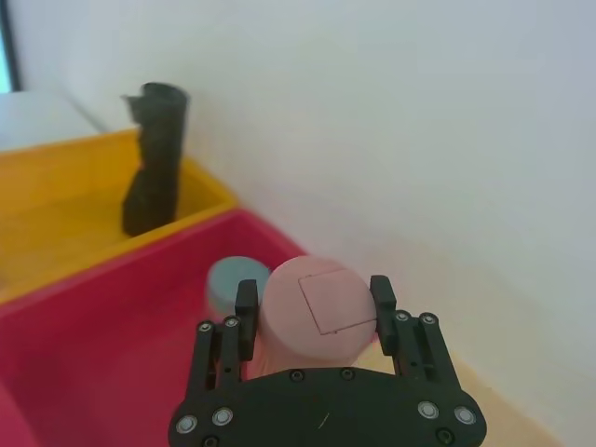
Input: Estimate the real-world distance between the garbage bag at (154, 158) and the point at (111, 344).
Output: Approx. 164 mm
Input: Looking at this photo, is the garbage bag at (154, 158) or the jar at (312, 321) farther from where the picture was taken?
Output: The garbage bag
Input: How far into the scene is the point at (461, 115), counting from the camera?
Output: Approx. 227 mm
